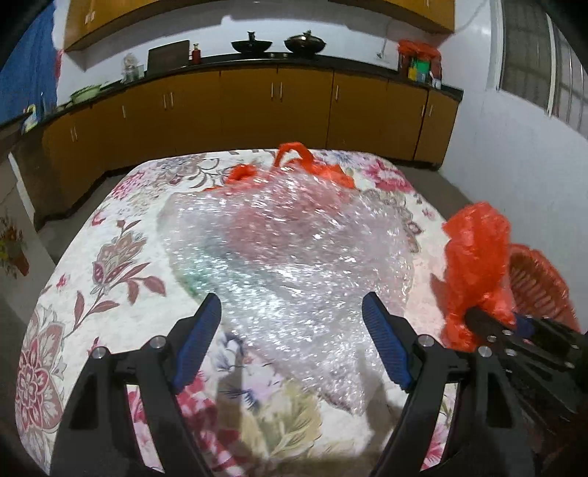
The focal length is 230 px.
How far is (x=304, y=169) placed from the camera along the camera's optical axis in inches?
7.06

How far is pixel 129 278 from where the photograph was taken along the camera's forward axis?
0.178m

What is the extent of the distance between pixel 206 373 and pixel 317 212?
13.7cm

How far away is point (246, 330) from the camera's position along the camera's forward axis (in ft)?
0.499

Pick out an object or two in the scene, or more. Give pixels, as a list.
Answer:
- floral tablecloth [92, 292]

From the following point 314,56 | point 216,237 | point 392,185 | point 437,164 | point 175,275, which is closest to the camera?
point 216,237

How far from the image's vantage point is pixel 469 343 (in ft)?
0.385

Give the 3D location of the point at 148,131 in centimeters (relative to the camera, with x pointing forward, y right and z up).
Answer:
(126.2, -106.2, 80.0)

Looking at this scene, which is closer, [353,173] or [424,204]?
[424,204]

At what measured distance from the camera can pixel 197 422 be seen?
3.86 inches

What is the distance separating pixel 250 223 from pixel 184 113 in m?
1.556

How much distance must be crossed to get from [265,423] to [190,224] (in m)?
0.156

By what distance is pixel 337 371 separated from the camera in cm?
13.3

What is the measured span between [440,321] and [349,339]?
89 mm

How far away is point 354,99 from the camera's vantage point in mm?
1319

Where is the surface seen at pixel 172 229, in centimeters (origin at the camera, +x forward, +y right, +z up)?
(17.1, -10.1, 0.9)

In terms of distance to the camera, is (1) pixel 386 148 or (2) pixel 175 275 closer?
(2) pixel 175 275

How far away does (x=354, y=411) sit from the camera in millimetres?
110
